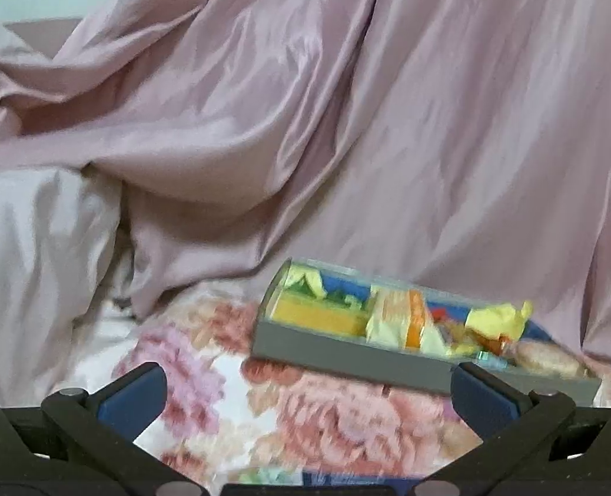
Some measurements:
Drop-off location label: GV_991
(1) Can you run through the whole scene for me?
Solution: A shallow grey box full of colorful wrappers and small items sits on a floral cloth. Pink satin-like fabric hangs behind it, with paler fabric at the left. Two dark gripper fingers with blue pads come in from the bottom corners.
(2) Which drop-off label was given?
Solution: The drop-off label is GV_991.
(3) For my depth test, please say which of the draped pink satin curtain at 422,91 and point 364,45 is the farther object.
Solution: The draped pink satin curtain at 422,91
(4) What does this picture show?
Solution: It's a gripper-mounted view of an open container of mixed packaging on flowered fabric, with a draped pink backdrop.
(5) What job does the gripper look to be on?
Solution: It looks set up to pick or sort items around the open box, though nothing is held yet.
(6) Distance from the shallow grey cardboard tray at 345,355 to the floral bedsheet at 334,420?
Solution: 5.9 cm
